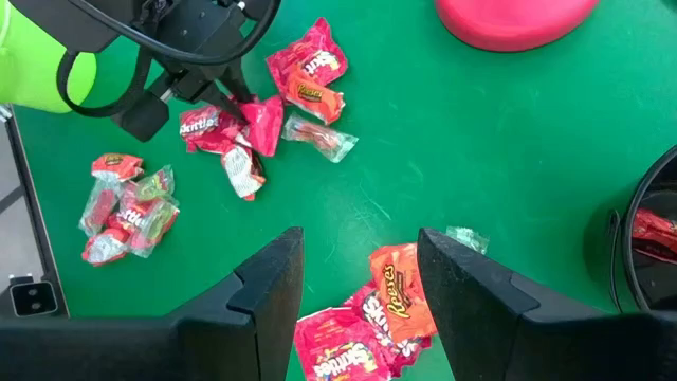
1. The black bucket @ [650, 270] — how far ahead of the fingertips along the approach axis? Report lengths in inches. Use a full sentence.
The along-axis distance from the fingertips to the black bucket @ [650, 270] works out to 4.6 in.
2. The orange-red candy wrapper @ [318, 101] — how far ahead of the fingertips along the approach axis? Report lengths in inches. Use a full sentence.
The along-axis distance from the fingertips to the orange-red candy wrapper @ [318, 101] works out to 10.2 in.
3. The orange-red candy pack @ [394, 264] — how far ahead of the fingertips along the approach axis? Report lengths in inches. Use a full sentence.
The along-axis distance from the fingertips to the orange-red candy pack @ [394, 264] works out to 6.4 in.
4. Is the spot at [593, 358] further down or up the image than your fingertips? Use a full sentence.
In the image, the spot at [593, 358] appears further down.
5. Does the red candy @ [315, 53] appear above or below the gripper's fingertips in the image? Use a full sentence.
In the image, the red candy @ [315, 53] is above the gripper's fingertips.
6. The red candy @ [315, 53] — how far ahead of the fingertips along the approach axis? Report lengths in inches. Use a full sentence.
The along-axis distance from the fingertips to the red candy @ [315, 53] works out to 11.8 in.
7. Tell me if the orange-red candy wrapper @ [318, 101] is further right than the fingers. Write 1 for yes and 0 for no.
0
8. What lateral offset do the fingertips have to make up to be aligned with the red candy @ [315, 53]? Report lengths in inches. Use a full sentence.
Taken left-right from the claw, the red candy @ [315, 53] is located 1.3 in to the left.
